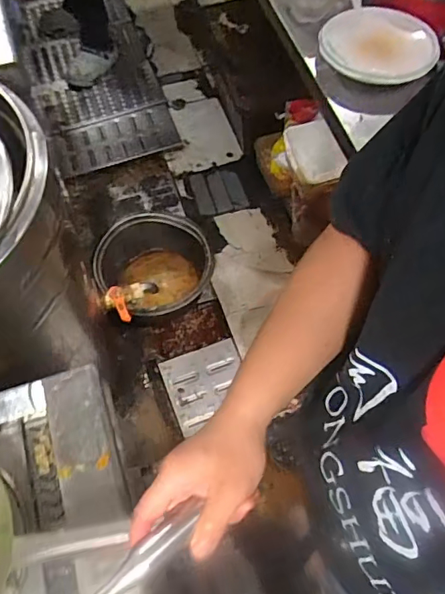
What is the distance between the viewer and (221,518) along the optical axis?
387 millimetres

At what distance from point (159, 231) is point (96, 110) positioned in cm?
81.6

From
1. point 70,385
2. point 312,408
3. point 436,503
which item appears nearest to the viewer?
point 436,503

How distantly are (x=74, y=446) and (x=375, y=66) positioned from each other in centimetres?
95.1

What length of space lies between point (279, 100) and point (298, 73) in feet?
0.337

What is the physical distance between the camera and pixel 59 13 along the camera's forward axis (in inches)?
99.30

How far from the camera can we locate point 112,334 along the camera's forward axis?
5.504 feet

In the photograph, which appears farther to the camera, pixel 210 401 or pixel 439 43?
pixel 210 401

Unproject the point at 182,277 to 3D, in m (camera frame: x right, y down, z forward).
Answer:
(-0.142, -0.068, 1.806)

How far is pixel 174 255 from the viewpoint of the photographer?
5.959 feet

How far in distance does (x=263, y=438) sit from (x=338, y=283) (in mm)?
151

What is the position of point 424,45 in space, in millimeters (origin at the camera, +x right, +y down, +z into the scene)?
(418, -520, 1050)

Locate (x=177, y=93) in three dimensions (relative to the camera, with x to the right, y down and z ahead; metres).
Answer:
(-0.200, -0.914, 2.284)

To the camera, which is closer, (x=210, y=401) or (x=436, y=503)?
(x=436, y=503)

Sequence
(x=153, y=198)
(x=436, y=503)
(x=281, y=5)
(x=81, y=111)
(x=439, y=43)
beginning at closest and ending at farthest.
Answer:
(x=436, y=503)
(x=439, y=43)
(x=281, y=5)
(x=153, y=198)
(x=81, y=111)

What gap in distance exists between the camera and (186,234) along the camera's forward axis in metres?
1.825

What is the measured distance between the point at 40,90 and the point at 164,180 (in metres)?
0.859

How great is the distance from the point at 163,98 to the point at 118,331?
1145 millimetres

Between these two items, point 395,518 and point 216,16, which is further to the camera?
point 216,16

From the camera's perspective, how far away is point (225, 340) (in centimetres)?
165.2

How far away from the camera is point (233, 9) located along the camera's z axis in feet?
6.357

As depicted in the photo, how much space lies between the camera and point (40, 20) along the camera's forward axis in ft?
8.163

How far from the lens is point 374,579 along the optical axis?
0.393 metres
